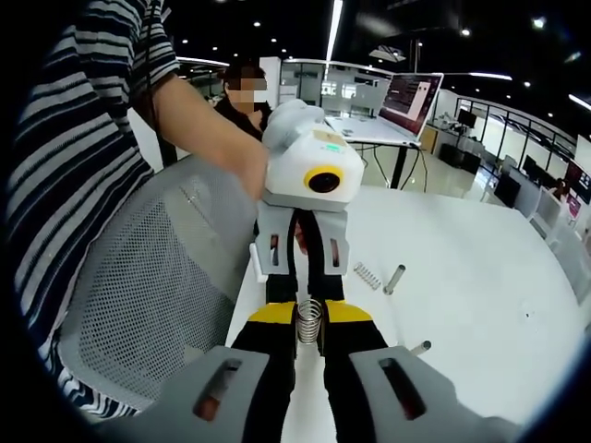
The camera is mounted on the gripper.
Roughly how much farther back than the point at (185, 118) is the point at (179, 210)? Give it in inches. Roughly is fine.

2 in

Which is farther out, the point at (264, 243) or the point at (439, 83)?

The point at (439, 83)

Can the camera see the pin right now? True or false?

True

